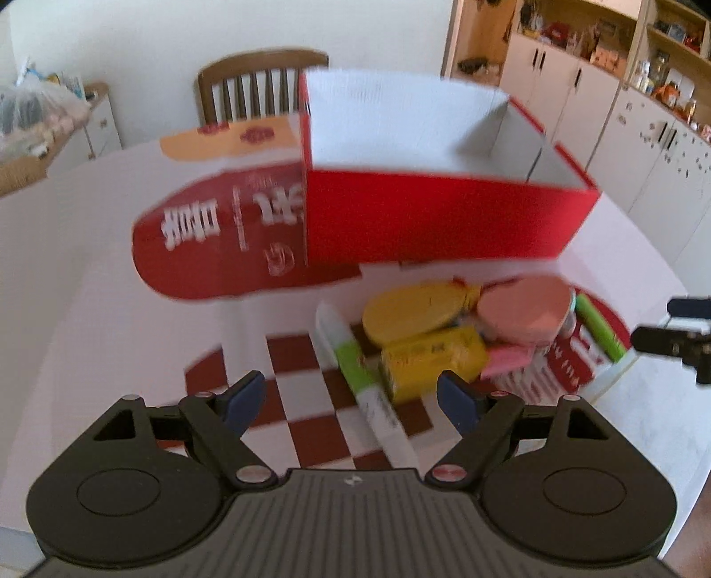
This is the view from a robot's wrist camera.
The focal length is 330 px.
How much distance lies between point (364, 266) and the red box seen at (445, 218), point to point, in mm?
Approx. 83 millimeters

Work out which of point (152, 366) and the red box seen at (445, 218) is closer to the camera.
Point (152, 366)

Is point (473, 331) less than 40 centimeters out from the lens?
Yes

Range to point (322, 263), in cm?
Approx. 28.8 centimeters

